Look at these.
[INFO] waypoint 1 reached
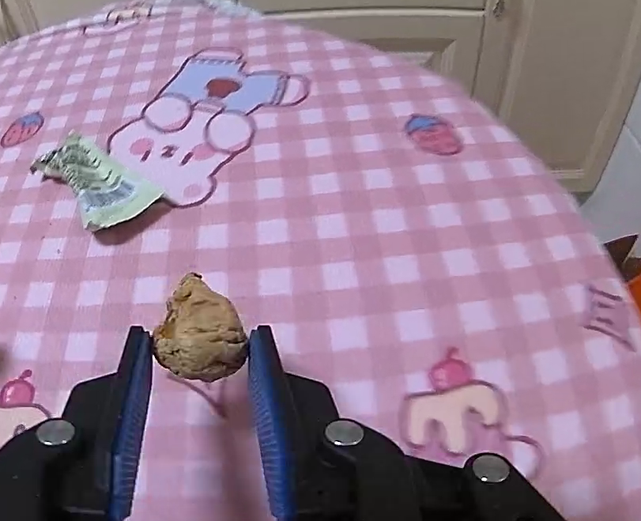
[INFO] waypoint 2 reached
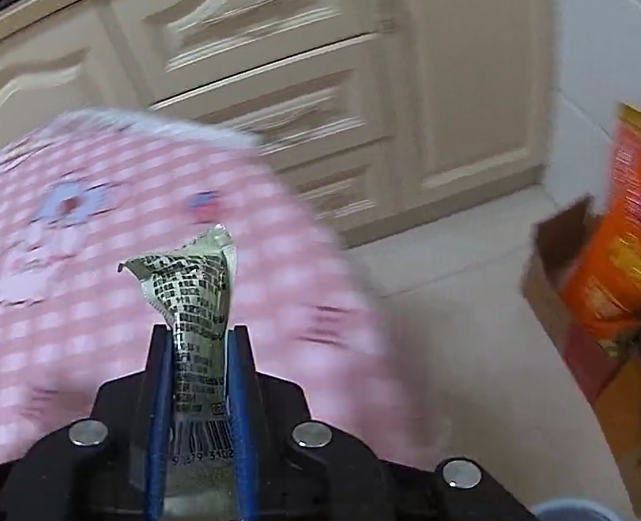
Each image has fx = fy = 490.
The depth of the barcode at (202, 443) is 4.1 in.
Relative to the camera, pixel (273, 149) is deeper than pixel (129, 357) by 26.5 in.
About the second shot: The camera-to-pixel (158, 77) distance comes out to 29.0 in.
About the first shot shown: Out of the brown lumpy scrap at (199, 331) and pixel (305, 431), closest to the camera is pixel (305, 431).
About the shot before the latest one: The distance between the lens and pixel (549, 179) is 8.6 in.
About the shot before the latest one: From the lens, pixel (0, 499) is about 2.2 in away.
